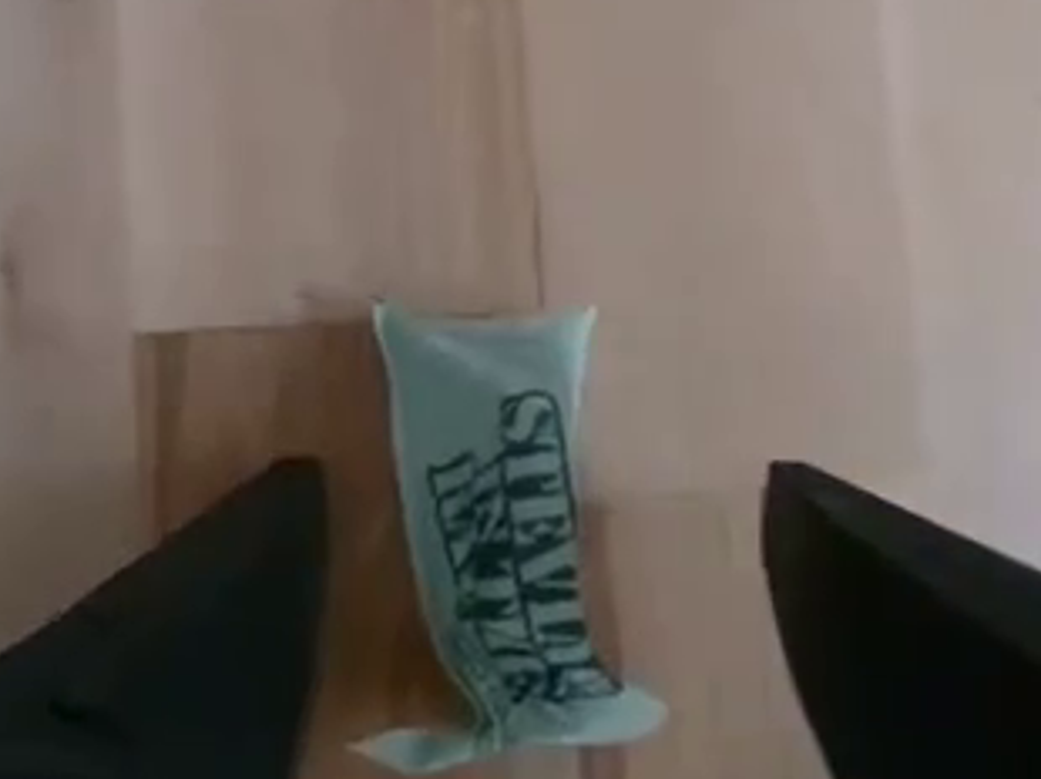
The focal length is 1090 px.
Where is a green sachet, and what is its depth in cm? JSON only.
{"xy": [498, 538], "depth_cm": 10.9}
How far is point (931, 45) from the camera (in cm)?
13.3
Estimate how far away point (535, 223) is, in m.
0.119
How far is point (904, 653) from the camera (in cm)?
7.9
